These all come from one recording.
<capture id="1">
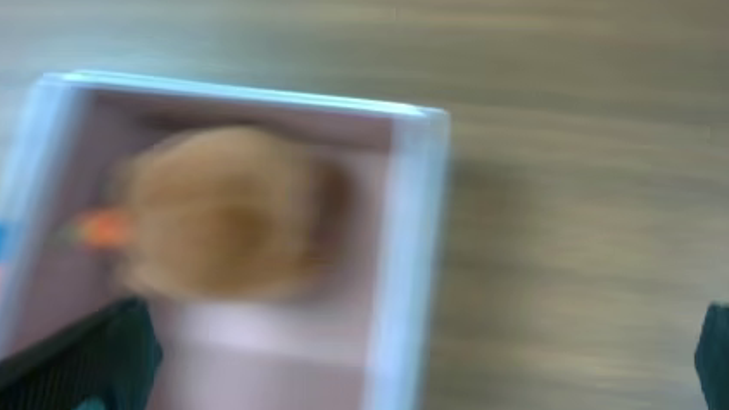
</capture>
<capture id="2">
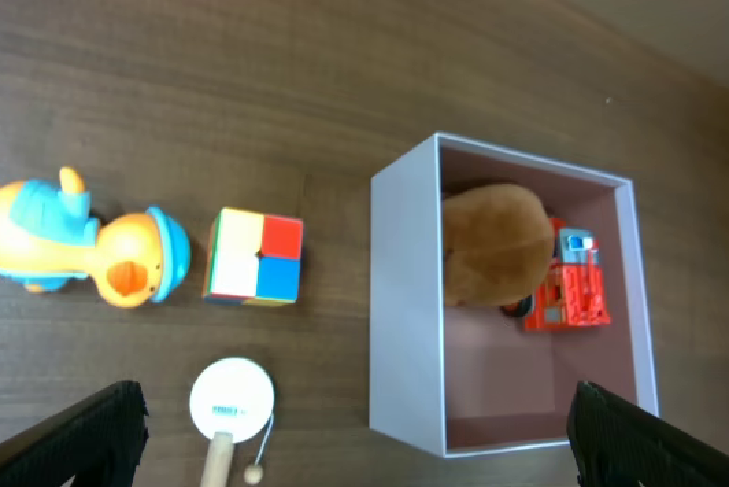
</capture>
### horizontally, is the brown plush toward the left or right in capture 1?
left

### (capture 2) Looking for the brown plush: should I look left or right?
right

